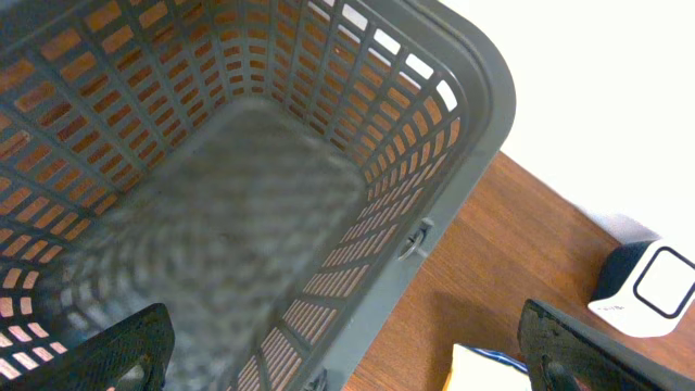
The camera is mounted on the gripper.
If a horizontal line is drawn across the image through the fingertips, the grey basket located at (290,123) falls above it.
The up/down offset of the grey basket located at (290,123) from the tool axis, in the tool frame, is 0.053 m down.
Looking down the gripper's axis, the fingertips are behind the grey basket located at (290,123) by 0.416 m.
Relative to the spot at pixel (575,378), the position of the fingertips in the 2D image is higher.
